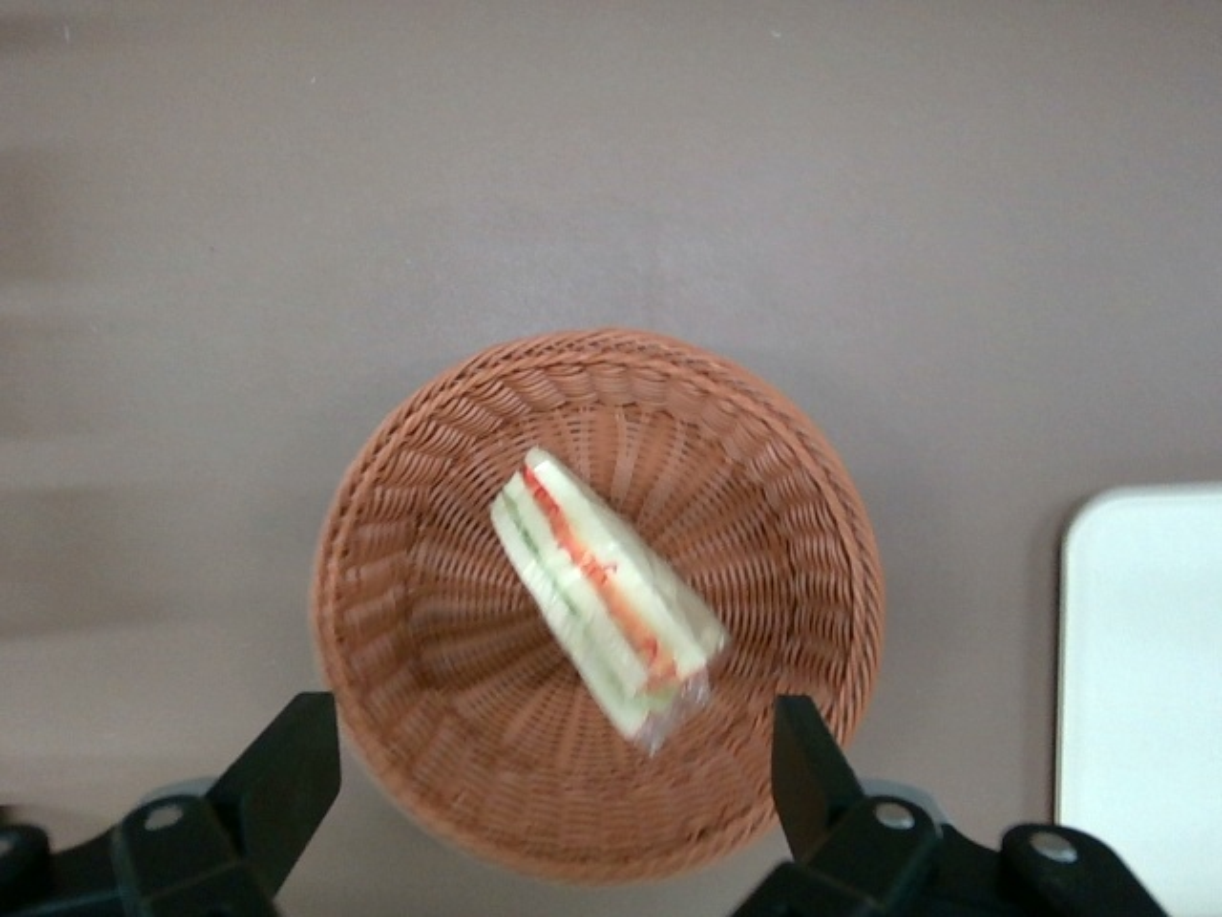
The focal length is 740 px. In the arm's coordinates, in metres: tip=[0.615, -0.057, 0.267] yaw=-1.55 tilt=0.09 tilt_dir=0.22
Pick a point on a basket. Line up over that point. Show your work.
Basket: pixel (421, 574)
Going straight down, the gripper lands at: (595, 551)
Offset right in the image ≈ -0.103 m
Offset up in the image ≈ -0.026 m
Image right, in the arm's axes = (cos(yaw), sin(yaw)) = (cos(-1.55), sin(-1.55)) = (0.021, -1.000)
Image up, in the arm's axes = (-sin(yaw), cos(yaw)) = (1.000, 0.021)
Move = offset right * image right + offset up * image up = -0.103 * (0.021, -1.000) + (-0.026) * (1.000, 0.021) = (-0.028, 0.102) m
New position = tip + move = (0.615, -0.057) + (-0.028, 0.102) = (0.587, 0.045) m
Distance to move = sqrt((-0.028)^2 + 0.102^2) = 0.106 m
Lined up before the move (within 0.02 m)? 0.106 >= 0.02, so no
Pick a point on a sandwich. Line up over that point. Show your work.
Sandwich: pixel (602, 616)
Going straight down, the gripper lands at: (595, 551)
Offset right in the image ≈ 0.003 m
Offset up in the image ≈ -0.025 m
Image right, in the arm's axes = (cos(yaw), sin(yaw)) = (cos(-1.55), sin(-1.55)) = (0.021, -1.000)
Image up, in the arm's axes = (-sin(yaw), cos(yaw)) = (1.000, 0.021)
Move = offset right * image right + offset up * image up = 0.003 * (0.021, -1.000) + (-0.025) * (1.000, 0.021) = (-0.025, -0.004) m
New position = tip + move = (0.615, -0.057) + (-0.025, -0.004) = (0.590, -0.061) m
Distance to move = sqrt((-0.025)^2 + (-0.004)^2) = 0.025 m
Lined up before the move (within 0.02 m)? 0.025 >= 0.02, so no
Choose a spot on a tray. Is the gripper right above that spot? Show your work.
Tray: pixel (1148, 688)
Going straight down, the gripper lands at: (595, 551)
Offset right in the image ≈ 0.321 m
Offset up in the image ≈ -0.104 m
Image right, in the arm's axes = (cos(yaw), sin(yaw)) = (cos(-1.55), sin(-1.55)) = (0.021, -1.000)
Image up, in the arm's axes = (-sin(yaw), cos(yaw)) = (1.000, 0.021)
Move = offset right * image right + offset up * image up = 0.321 * (0.021, -1.000) + (-0.104) * (1.000, 0.021) = (-0.097, -0.323) m
New position = tip + move = (0.615, -0.057) + (-0.097, -0.323) = (0.518, -0.380) m
Distance to move = sqrt((-0.097)^2 + (-0.323)^2) = 0.337 m
Lined up (within 0.02 m)? 0.337 >= 0.02, so no
